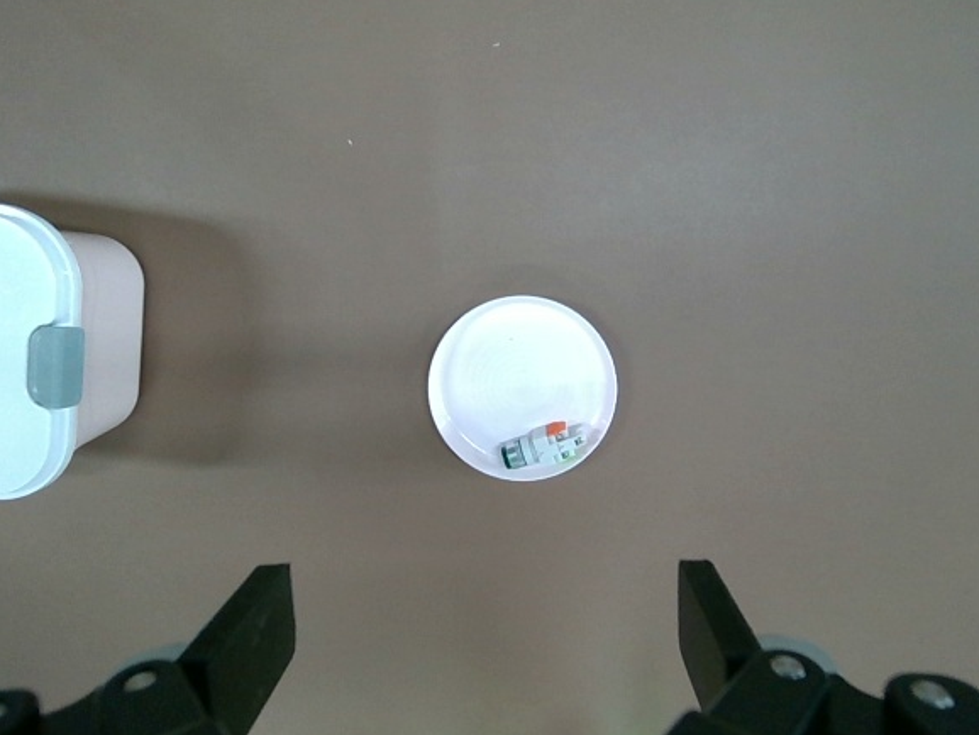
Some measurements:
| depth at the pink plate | 653 millimetres |
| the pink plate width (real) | 186 millimetres |
